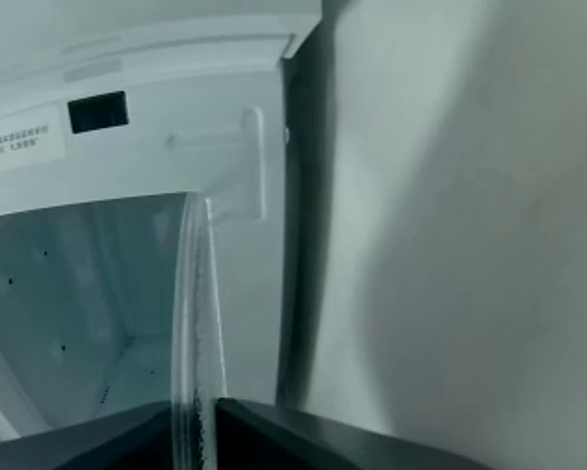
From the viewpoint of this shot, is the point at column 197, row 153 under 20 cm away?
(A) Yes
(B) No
(A)
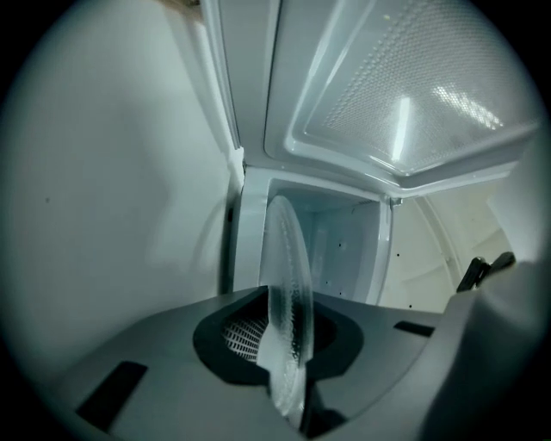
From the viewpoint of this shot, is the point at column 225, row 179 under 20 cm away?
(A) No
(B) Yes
(B)
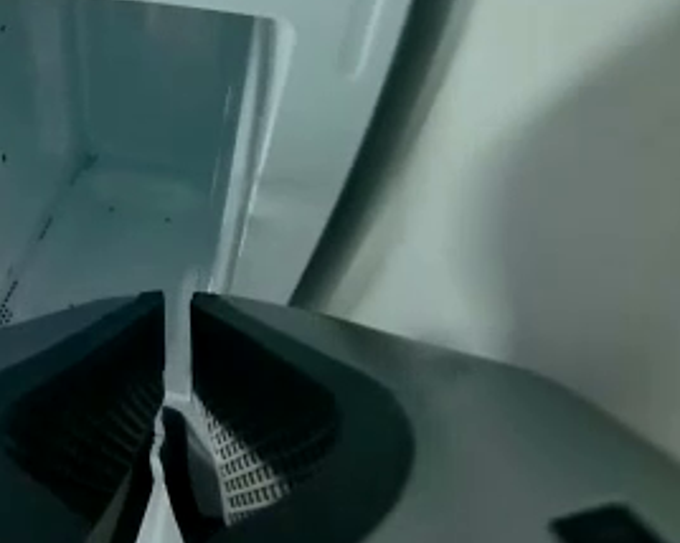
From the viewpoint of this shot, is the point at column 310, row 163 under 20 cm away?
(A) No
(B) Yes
(B)
